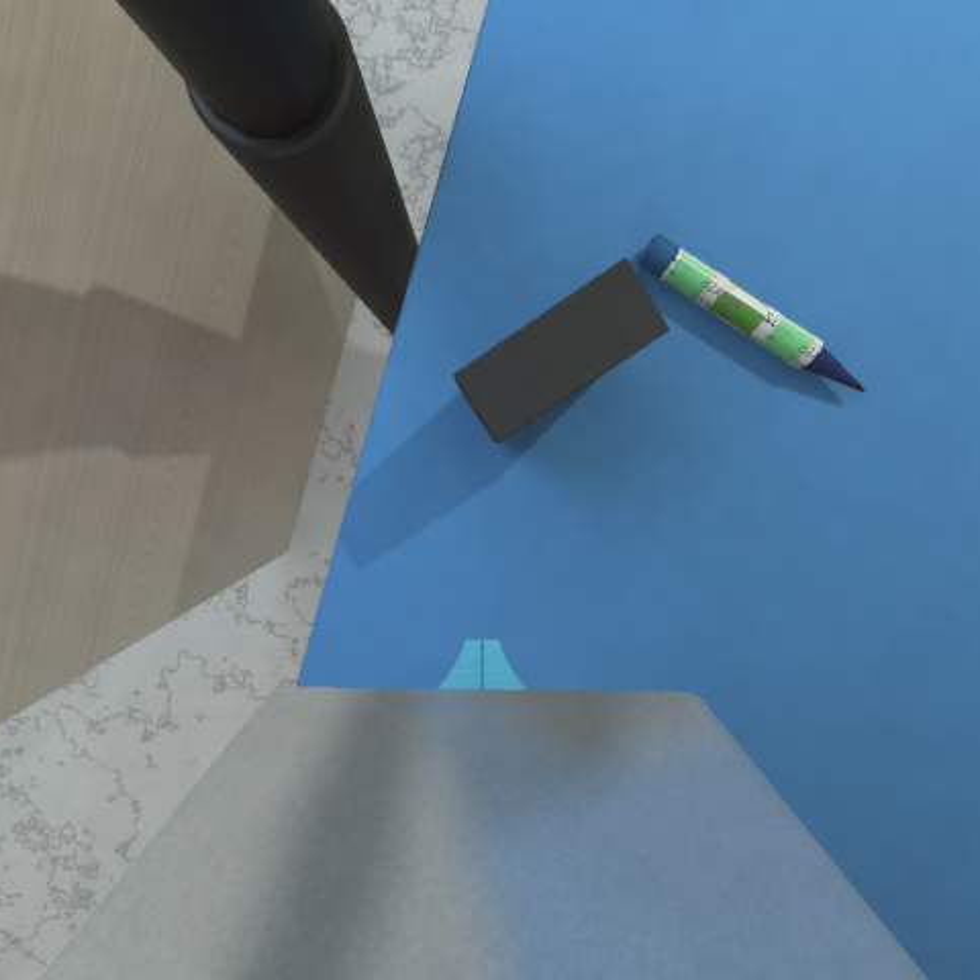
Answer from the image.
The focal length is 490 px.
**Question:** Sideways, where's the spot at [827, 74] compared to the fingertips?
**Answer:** 18.6 centimetres to the right

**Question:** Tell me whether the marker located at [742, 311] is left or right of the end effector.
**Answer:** right

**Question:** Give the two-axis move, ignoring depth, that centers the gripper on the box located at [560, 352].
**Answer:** 3.3 centimetres to the right, 10.0 centimetres up

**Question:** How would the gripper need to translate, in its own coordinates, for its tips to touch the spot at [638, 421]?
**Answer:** 9.1 centimetres to the right, 7.2 centimetres up, 15.8 centimetres forward

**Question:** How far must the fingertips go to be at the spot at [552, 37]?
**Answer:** 32.4 centimetres

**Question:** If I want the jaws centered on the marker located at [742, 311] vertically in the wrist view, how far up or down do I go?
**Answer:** 13.1 centimetres up

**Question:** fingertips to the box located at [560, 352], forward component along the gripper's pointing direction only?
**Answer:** 7.8 centimetres

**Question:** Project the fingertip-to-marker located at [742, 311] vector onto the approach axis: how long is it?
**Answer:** 14.2 centimetres

